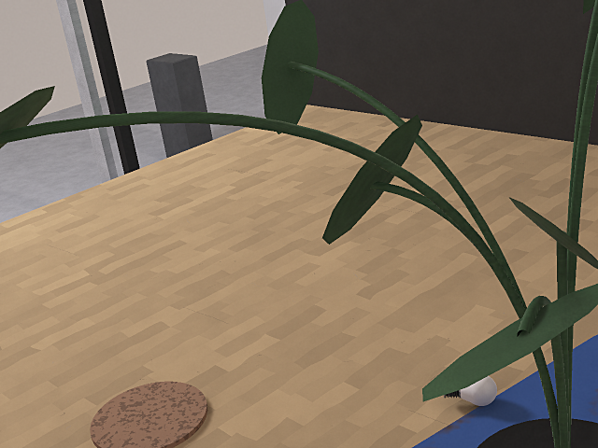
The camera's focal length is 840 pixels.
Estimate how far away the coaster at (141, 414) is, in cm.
66.6
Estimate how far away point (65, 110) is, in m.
5.061
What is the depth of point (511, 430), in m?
0.433
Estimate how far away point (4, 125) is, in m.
0.258
